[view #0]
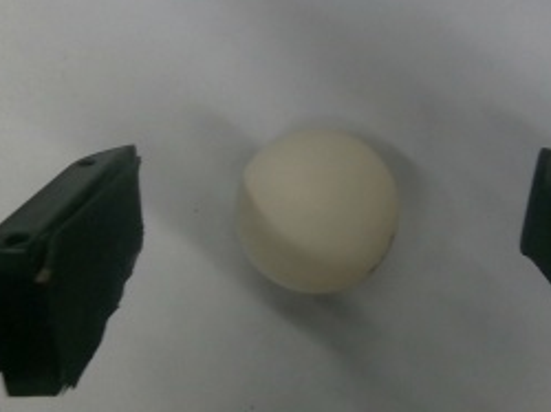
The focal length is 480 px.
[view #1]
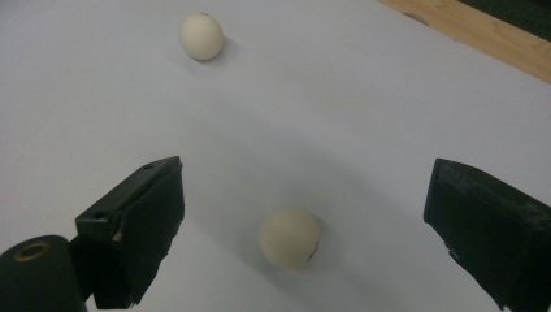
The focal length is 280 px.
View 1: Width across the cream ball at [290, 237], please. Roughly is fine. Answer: Best guess: 4 centimeters.
